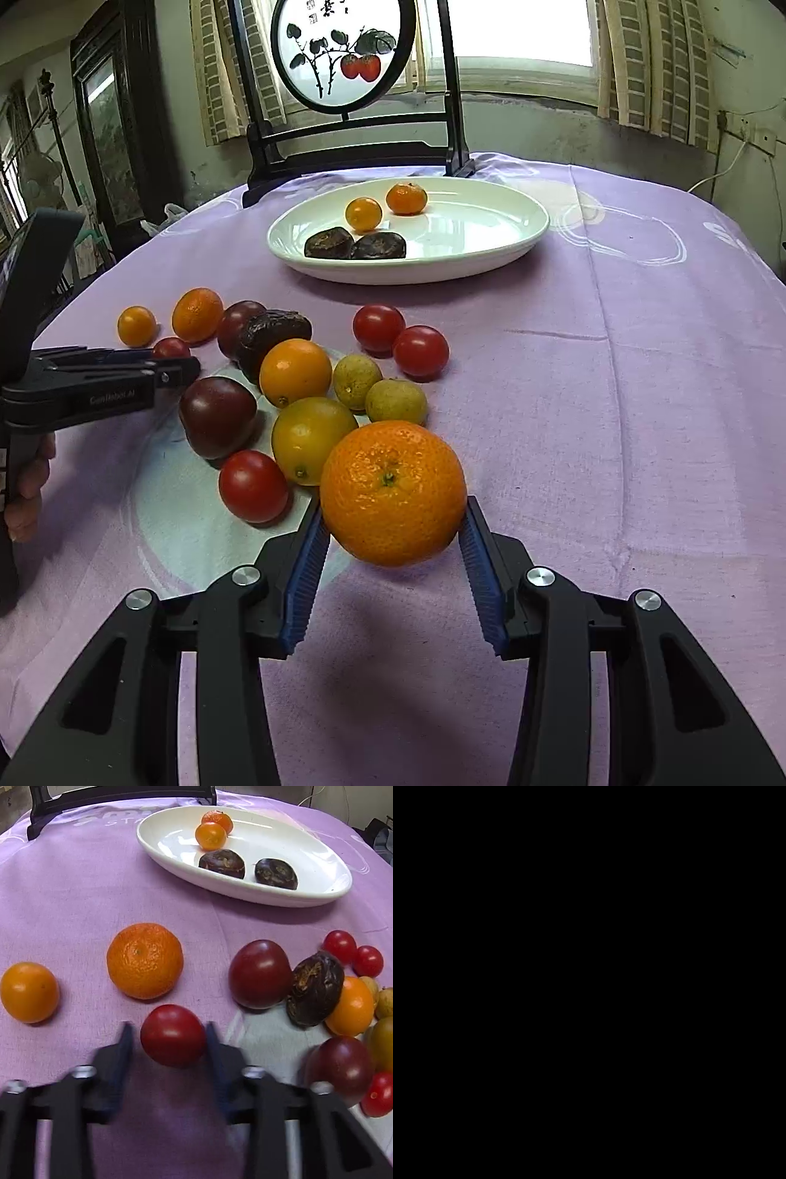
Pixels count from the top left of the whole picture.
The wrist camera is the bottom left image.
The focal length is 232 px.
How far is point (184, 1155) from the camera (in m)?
0.09
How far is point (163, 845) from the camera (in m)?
0.24
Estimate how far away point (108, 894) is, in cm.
19.8
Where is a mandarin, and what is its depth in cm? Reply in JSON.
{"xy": [144, 961], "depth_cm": 12.0}
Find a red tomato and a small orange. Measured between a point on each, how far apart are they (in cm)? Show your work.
Red tomato: pixel (173, 1035), depth ≈ 10.0 cm
Small orange: pixel (29, 992), depth ≈ 10.9 cm
Difference in the image plane ≈ 7.9 cm
Depth difference = 10.9 − 10.0 = 0.9 cm
Distance = √(difference in the image plane² + depth difference²) = √(7.9² + 0.9²) = 8.0 cm
